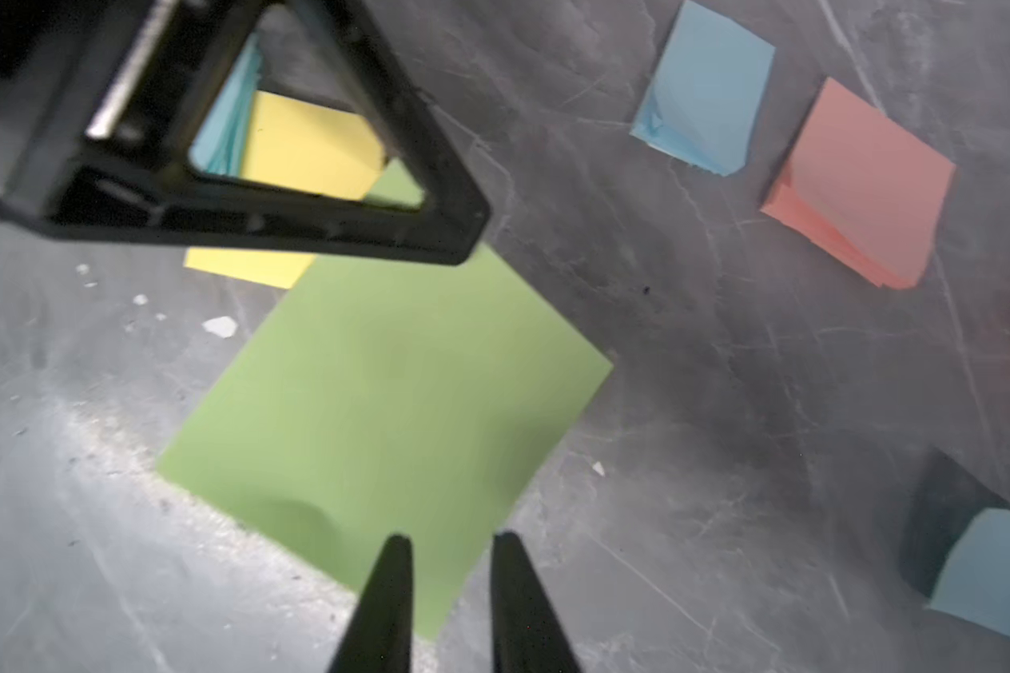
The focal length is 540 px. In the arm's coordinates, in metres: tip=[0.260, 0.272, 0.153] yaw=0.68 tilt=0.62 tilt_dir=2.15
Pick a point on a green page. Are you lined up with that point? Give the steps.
Green page: pixel (388, 412)
Where the gripper would land, going straight down: (431, 519)
Offset right in the picture ≈ -0.010 m
Offset up in the picture ≈ 0.023 m
Picture right, in the arm's axes = (cos(yaw), sin(yaw)) = (cos(0.68), sin(0.68)) = (0.778, 0.629)
Picture up, in the arm's axes = (-sin(yaw), cos(yaw)) = (-0.629, 0.778)
Move = offset right · picture right + offset up · picture up = -0.010 · (0.778, 0.629) + 0.023 · (-0.629, 0.778) = (-0.022, 0.012) m
Goal = tip + move = (0.260, 0.272) + (-0.022, 0.012) = (0.238, 0.284) m
Distance to move = √((-0.022)² + 0.012²) = 0.025 m
Lined up (within 0.02 m)? 0.025 ≥ 0.02, so no
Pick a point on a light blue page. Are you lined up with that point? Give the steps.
Light blue page: pixel (702, 99)
Where the gripper would land, going straight down: (431, 519)
Offset right in the picture ≈ 0.131 m
Offset up in the picture ≈ 0.144 m
Picture right, in the arm's axes = (cos(yaw), sin(yaw)) = (cos(0.68), sin(0.68)) = (0.778, 0.629)
Picture up, in the arm's axes = (-sin(yaw), cos(yaw)) = (-0.629, 0.778)
Move = offset right · picture right + offset up · picture up = 0.131 · (0.778, 0.629) + 0.144 · (-0.629, 0.778) = (0.011, 0.194) m
Goal = tip + move = (0.260, 0.272) + (0.011, 0.194) = (0.271, 0.466) m
Distance to move = √(0.011² + 0.194²) = 0.194 m
Lined up (within 0.02 m)? 0.194 ≥ 0.02, so no
